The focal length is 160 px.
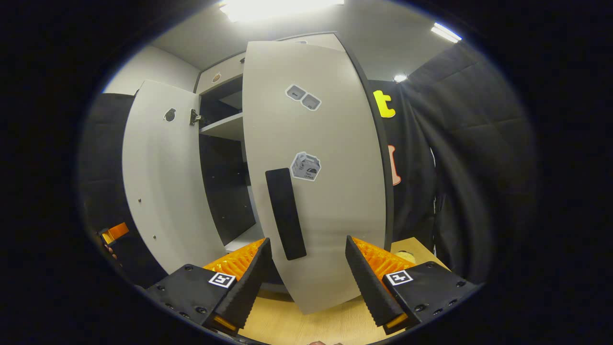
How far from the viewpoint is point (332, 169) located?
28.2cm

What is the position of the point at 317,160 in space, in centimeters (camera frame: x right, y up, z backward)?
(2.0, 3.3, -28.2)

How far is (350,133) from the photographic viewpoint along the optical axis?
0.27 m

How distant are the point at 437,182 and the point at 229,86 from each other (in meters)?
1.25

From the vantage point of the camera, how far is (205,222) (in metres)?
0.35

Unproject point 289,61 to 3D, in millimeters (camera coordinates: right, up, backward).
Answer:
(-42, 308, -263)

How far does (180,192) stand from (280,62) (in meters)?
0.44

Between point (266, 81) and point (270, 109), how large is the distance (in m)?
0.09

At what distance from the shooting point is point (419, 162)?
84.7 centimetres

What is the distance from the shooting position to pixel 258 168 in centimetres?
28.9

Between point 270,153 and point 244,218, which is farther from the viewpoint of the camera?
point 244,218

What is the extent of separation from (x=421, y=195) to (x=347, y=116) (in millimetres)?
955

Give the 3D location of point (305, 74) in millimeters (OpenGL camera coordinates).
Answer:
(-2, 253, -265)

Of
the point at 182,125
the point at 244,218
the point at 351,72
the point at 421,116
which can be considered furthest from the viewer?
the point at 421,116

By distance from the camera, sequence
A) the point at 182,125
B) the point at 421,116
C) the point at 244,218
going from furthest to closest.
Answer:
1. the point at 421,116
2. the point at 244,218
3. the point at 182,125

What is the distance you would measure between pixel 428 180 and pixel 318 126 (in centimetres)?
96.4

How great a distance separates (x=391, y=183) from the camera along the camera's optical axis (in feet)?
0.90

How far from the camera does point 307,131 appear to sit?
10.93 inches

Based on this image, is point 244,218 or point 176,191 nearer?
point 176,191

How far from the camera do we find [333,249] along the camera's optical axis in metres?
0.30

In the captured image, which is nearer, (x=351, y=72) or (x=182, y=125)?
(x=351, y=72)

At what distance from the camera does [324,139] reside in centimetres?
27.7

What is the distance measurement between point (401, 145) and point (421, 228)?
2.293 feet
